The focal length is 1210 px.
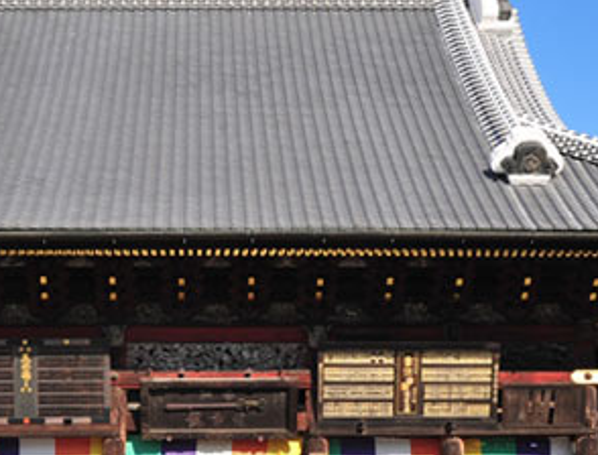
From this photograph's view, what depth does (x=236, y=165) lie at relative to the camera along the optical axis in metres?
23.2

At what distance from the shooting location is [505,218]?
846 inches

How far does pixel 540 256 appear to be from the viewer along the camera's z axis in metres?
21.2

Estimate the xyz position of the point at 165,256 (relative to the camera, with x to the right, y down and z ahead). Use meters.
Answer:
(-2.29, 0.51, 20.70)

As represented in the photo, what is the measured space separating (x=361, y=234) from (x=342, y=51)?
9193 mm

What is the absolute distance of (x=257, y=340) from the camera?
22615 mm

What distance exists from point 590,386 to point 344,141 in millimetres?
6669

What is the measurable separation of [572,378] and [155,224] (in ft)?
27.2

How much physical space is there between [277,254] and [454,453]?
17.0ft

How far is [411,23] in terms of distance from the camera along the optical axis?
97.5ft

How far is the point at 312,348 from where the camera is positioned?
22413mm

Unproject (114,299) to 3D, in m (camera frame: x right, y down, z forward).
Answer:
(-3.38, 1.32, 22.02)

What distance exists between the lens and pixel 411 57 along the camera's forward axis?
28.2m

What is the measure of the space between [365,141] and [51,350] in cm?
754

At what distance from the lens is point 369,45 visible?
28.7m

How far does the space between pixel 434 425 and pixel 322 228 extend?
15.1 feet

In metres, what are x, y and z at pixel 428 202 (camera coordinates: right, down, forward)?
(2.31, -0.45, 22.07)

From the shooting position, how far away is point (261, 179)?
22.6 meters
